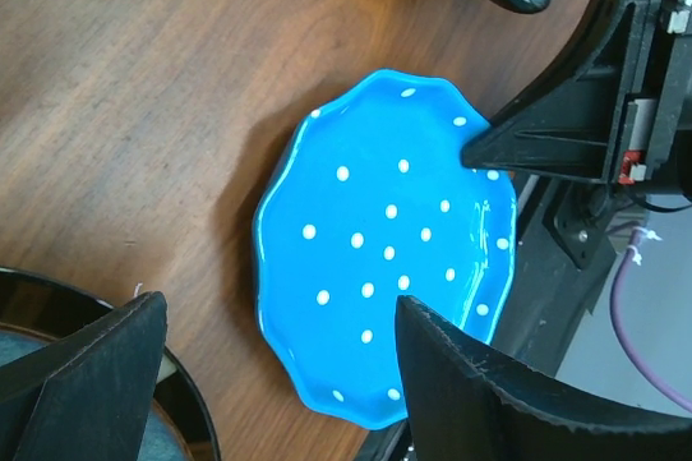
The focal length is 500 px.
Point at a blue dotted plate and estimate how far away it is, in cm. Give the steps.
Location: (373, 215)
Edges: (327, 413), (441, 79)
Apparent size = √((441 − 327)² + (413 − 79)²) = 353 px
True size ≈ 19.2 cm
Distance from the camera = focal length × true size ÷ apparent size = 500 × 19.2 ÷ 353 = 27.2 cm
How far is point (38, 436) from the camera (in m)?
0.08
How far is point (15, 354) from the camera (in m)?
0.15
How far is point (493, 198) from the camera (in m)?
0.33
